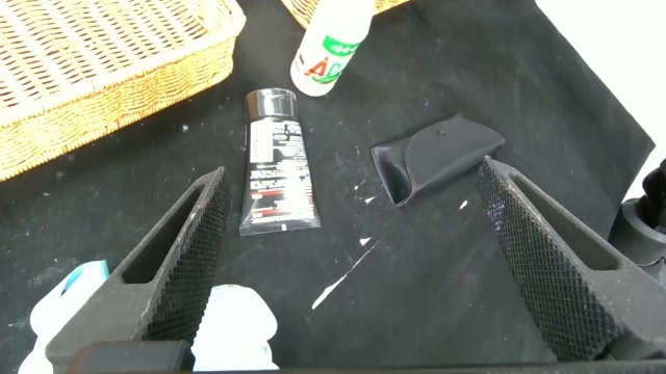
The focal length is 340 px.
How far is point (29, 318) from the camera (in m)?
0.22
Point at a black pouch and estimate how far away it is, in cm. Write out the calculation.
Pixel: (421, 160)
Opposite edges: (427, 127), (452, 179)
Size in pixels = sqrt((452 - 427)^2 + (179 - 127)^2) = 58 px
Real size ≈ 6.6 cm
Depth = focal length * real size / size in pixels = 340 * 6.6 / 58 = 38.7 cm
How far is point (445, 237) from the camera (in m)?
0.37
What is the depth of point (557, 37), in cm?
62.8
